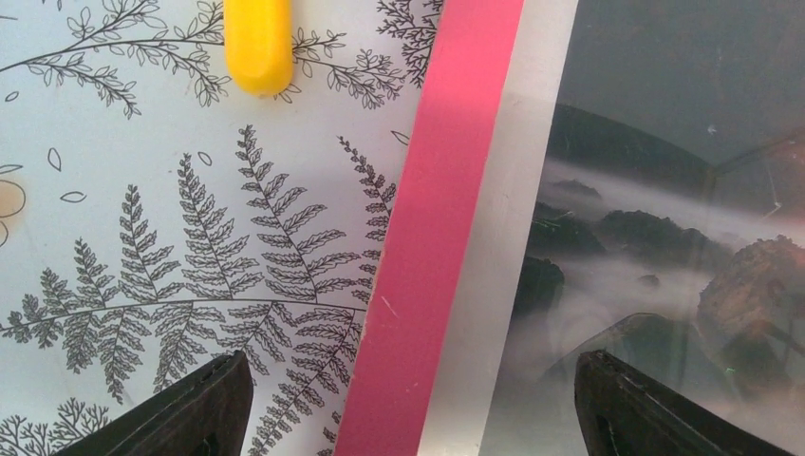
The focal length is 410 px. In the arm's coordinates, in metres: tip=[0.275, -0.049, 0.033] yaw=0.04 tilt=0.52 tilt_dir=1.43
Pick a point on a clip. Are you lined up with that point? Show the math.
Clip: at (258, 49)
Going straight down, the gripper lands at: (411, 372)
Offset right in the image ~ -0.039 m
Offset up in the image ~ 0.083 m
Image right, in the arm's axes = (cos(yaw), sin(yaw)) = (cos(0.04), sin(0.04)) = (0.999, 0.040)
Image up, in the arm's axes = (-sin(yaw), cos(yaw)) = (-0.040, 0.999)
Move = offset right * image right + offset up * image up = -0.039 * (0.999, 0.040) + 0.083 * (-0.040, 0.999) = (-0.042, 0.081) m
New position = tip + move = (0.275, -0.049) + (-0.042, 0.081) = (0.233, 0.032) m
Distance to move = sqrt((-0.042)**2 + 0.081**2) = 0.091 m
Lined up (within 0.02 m)? 0.091 >= 0.02, so no
